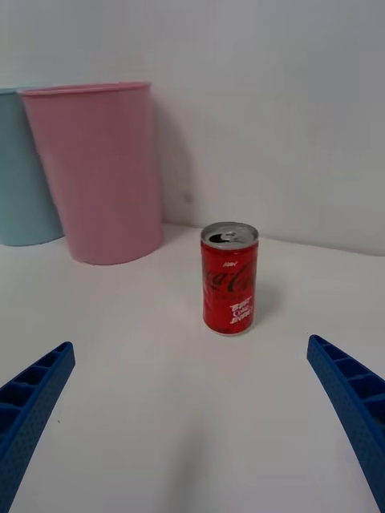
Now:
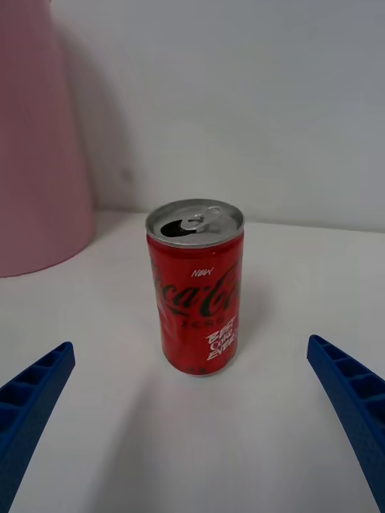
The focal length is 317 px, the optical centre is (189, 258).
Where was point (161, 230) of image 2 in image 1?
[209, 238]
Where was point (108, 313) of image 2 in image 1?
[169, 293]
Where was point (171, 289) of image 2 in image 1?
[211, 273]
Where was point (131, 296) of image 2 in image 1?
[184, 284]
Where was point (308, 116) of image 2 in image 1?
[327, 165]
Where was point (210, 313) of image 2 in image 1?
[233, 290]
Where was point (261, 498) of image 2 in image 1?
[251, 398]
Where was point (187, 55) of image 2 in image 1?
[239, 119]
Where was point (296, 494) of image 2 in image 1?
[273, 399]
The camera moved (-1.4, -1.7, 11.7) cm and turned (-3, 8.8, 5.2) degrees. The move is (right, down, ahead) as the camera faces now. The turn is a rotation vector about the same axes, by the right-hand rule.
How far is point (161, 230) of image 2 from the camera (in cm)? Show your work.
Match in image 1: (209, 238)
Lens distortion: small
With the camera's turn undone = (209, 238) rotated by (3, -8.8, -5.2) degrees = (158, 222)
Shift in y = 222 − 230 = -8 px, too small to triangulate
Depth by eye ≈ 16.6 cm
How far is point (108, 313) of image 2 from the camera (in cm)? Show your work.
Match in image 1: (169, 293)
Lens distortion: small
With the camera's turn undone = (169, 293) rotated by (3, -8.8, -5.2) degrees = (122, 281)
Shift in y = 281 − 313 = -32 px
Pixels from centre = 281 − 258 = 23 px
Depth = (focal length × move down − pixels from centre × move ahead) ÷ shift = (317 × (-1.7) − 23 × 11.7) ÷ (-32) = (-538.9 − 269.1) ÷ (-32) = -808 ÷ (-32) = 25.2 cm
